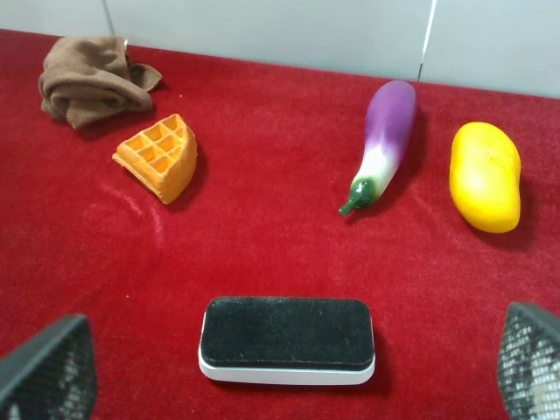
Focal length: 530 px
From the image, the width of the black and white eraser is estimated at 2.4 inches.
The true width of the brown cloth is 5.4 inches.
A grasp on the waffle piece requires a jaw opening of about 2.7 inches.
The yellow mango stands 2.2 inches high.
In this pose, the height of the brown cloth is 2.4 inches.
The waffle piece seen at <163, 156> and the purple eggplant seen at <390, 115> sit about 9.0 inches from each other.
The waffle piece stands 1.4 inches high.
